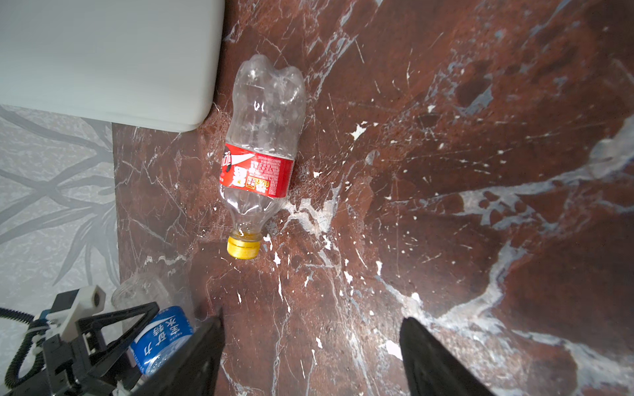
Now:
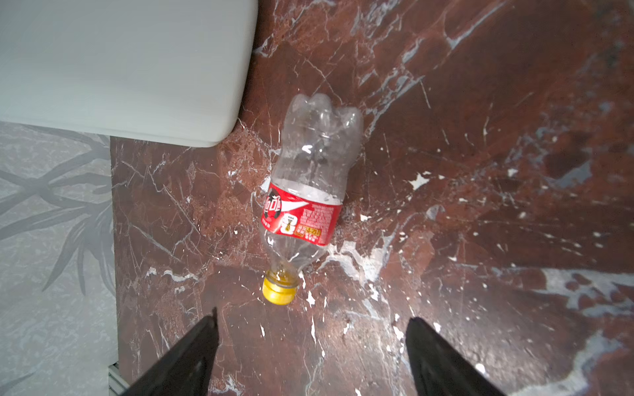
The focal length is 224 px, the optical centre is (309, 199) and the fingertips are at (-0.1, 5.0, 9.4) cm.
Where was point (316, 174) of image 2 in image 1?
[261, 128]
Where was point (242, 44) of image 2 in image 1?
[211, 31]
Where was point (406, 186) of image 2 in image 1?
[348, 138]
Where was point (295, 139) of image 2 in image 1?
[240, 98]
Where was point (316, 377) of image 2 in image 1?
[284, 332]
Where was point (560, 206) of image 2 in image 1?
[470, 132]
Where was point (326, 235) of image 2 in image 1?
[275, 187]
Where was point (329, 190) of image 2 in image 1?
[274, 142]
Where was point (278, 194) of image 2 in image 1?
[228, 150]
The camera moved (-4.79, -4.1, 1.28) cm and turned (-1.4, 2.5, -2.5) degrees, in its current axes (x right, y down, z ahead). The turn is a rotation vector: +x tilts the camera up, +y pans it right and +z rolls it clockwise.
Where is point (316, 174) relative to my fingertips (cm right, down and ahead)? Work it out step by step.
In image 1: (261, 128)
Lens distortion: small
Without the rotation = (261, 128) rotated by (1.4, -2.5, 2.5) degrees = (254, 119)
Disparity in x = 254 − 316 = -62 px
Pixels from centre = 254 − 309 = -55 px
Depth = (focal length × move right − pixels from centre × move ahead) ÷ disparity = (224 × (-4.79) − (-55) × 1.28) ÷ (-62) = (-1072.96 − (-70.4)) ÷ (-62) = -1002.56 ÷ (-62) = 16.2 cm
Right of the camera = (x − centre x) × depth ÷ focal length = (316 − 309) × 16.2 ÷ 224 = 0.5 cm
Down from the camera = (y − centre y) × depth ÷ focal length = (174 − 199) × 16.2 ÷ 224 = -1.8 cm
From the fingertips = (right, down, depth) − fingertips = (0.5, -1.8, 16.2) − (-0.1, 5.0, 9.4) = (0.6, -6.8, 6.8) cm
Between the fingers? no
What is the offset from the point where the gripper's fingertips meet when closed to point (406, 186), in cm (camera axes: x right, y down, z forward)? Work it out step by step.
In image 1: (348, 138)
Lens distortion: small
Without the rotation = (348, 138) rotated by (1.4, -2.5, 2.5) degrees = (341, 134)
Disparity in x = 341 − 406 = -65 px
Pixels from centre = 341 − 309 = 32 px
Depth = (focal length × move right − pixels from centre × move ahead) ÷ disparity = (224 × (-4.79) − 32 × 1.28) ÷ (-65) = (-1072.96 − 40.96) ÷ (-65) = -1113.92 ÷ (-65) = 17.1 cm
Right of the camera = (x − centre x) × depth ÷ focal length = (406 − 309) × 17.1 ÷ 224 = 7.4 cm
Down from the camera = (y − centre y) × depth ÷ focal length = (186 − 199) × 17.1 ÷ 224 = -1.0 cm
From the fingertips = (right, down, depth) − fingertips = (7.4, -1.0, 17.1) − (-0.1, 5.0, 9.4) = (7.5, -6.0, 7.7) cm
Between the fingers? no
